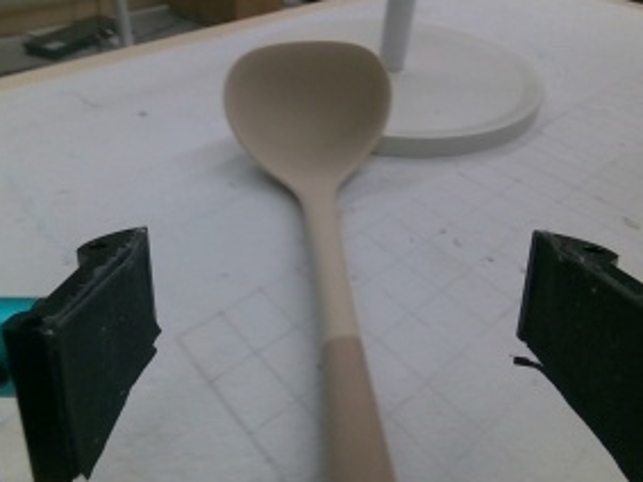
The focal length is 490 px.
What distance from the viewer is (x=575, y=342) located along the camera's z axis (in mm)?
89

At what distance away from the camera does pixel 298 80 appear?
0.884 feet

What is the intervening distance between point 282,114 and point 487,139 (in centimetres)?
12.4

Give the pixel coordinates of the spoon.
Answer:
(330,269)

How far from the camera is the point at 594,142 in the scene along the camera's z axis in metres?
0.316

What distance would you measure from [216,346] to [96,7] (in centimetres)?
239.0

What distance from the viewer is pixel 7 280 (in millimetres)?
201

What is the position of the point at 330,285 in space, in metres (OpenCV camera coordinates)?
(0.003, 0.018, 0.202)

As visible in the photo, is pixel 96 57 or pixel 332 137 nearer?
pixel 332 137

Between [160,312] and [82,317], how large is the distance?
129 millimetres

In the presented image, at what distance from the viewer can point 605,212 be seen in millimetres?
261

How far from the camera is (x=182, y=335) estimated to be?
0.610ft

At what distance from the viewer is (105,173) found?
0.264m

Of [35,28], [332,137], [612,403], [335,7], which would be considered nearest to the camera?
[612,403]

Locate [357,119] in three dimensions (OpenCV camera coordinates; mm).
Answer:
(19, -66, 270)

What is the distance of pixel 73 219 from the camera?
0.233 meters

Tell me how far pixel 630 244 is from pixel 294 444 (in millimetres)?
189

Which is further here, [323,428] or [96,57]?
[96,57]
